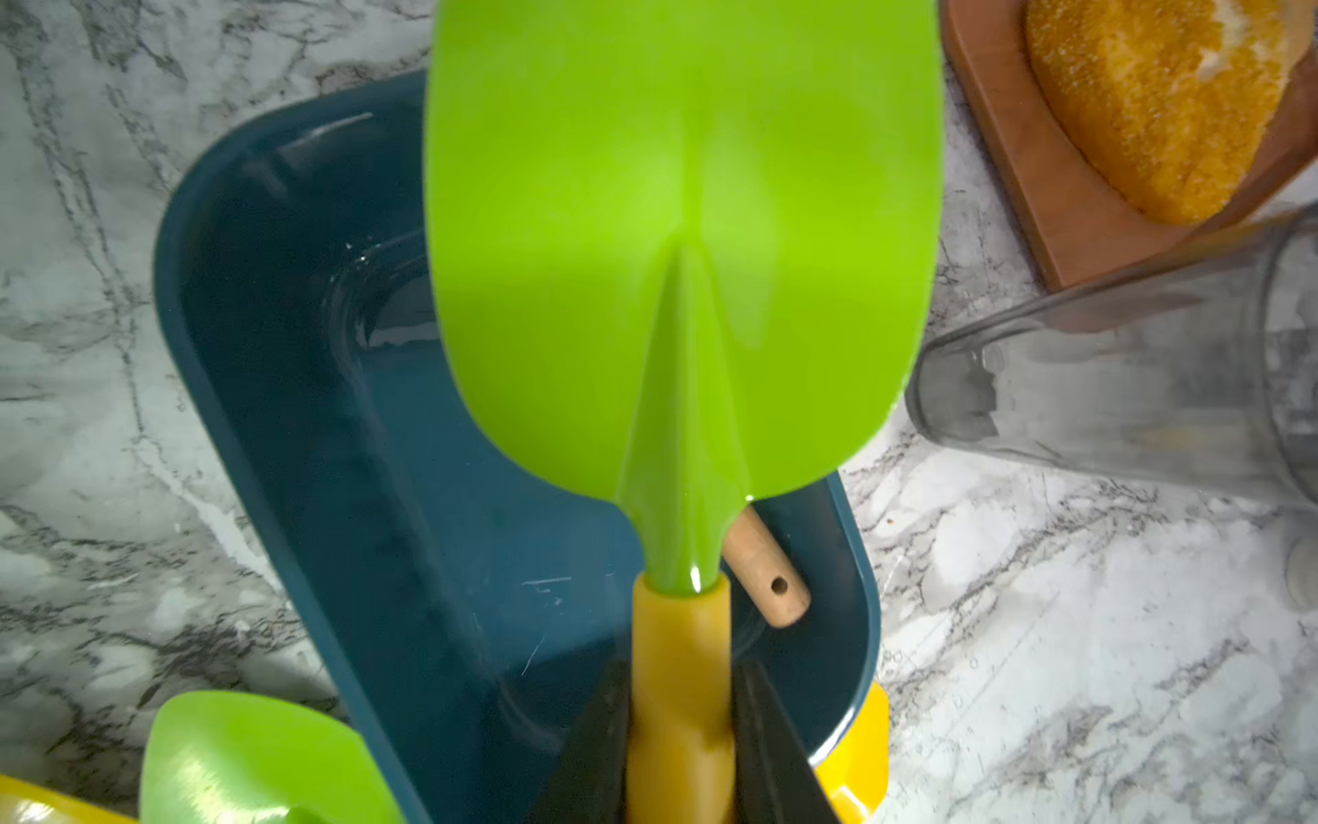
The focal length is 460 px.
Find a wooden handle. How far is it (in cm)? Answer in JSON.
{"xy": [762, 568], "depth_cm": 19.1}
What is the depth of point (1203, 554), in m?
0.317
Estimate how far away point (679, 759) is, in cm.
7.4
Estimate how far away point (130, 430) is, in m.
0.162
